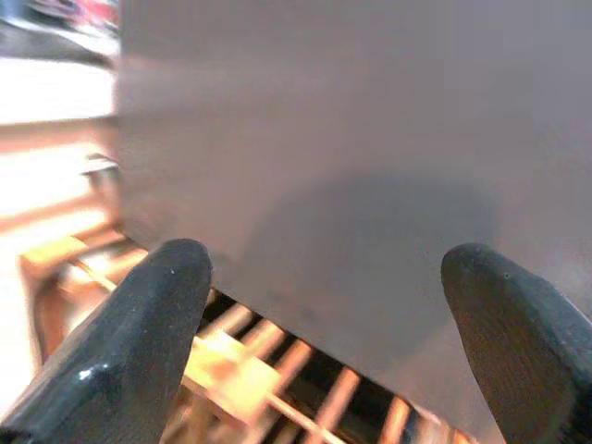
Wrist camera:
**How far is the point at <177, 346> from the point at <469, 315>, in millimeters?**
Roughly 66 millimeters

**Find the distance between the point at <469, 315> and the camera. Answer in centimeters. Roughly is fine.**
Roughly 9 centimeters

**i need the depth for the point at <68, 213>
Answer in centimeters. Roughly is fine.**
Roughly 37 centimeters

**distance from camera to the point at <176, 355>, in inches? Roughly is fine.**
Roughly 3 inches

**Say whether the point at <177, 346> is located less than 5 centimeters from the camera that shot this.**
No

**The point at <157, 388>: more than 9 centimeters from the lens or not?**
No

